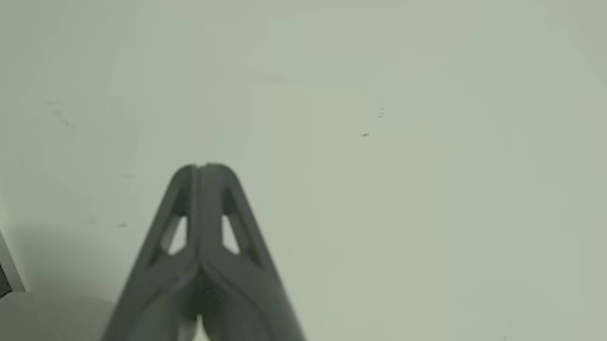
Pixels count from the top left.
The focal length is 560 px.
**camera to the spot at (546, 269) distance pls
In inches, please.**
32.4

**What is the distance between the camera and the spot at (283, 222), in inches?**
30.7

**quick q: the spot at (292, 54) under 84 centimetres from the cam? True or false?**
True.

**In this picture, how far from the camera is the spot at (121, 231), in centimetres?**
77.7

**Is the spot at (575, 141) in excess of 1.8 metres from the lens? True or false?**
False.

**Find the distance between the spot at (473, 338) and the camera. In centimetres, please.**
88.1

